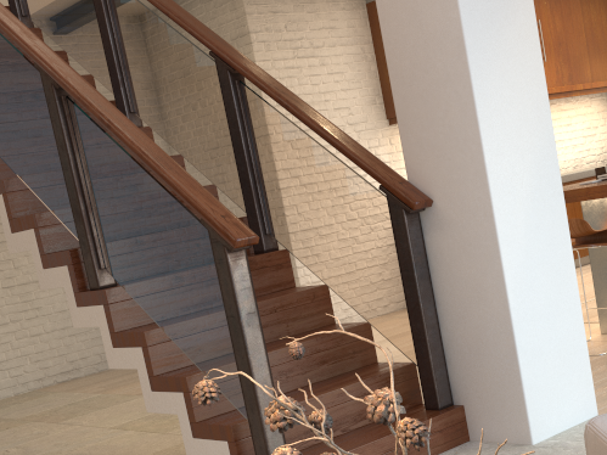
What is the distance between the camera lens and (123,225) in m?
4.46

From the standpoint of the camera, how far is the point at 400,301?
4.55 m

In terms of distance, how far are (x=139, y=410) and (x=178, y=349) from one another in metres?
2.61

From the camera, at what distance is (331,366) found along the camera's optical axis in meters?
4.65

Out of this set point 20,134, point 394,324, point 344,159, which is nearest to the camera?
point 394,324

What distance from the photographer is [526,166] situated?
4.28 m

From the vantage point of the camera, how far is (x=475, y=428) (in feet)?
14.4

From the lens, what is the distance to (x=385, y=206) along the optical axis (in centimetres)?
453

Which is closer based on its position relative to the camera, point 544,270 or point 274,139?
point 544,270

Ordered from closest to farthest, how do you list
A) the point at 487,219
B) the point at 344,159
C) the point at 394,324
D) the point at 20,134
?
the point at 487,219
the point at 394,324
the point at 20,134
the point at 344,159

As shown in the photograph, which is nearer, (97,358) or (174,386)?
(174,386)

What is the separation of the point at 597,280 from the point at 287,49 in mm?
3792

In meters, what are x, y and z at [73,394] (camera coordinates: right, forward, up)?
(-1.78, 8.30, -1.31)

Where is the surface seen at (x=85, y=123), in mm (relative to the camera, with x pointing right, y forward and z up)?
(-892, 4543, 417)

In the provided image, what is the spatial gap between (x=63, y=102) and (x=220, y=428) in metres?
1.56

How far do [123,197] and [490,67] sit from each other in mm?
1558

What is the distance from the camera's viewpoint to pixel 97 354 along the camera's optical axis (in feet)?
31.0

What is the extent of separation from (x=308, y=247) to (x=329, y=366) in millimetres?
626

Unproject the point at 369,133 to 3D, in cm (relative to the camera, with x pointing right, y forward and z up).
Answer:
(59, 956, 82)

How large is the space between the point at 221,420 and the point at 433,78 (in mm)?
1589

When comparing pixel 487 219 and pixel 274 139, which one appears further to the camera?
pixel 274 139

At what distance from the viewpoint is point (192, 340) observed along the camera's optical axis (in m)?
4.20

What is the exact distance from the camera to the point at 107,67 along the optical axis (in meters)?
6.10
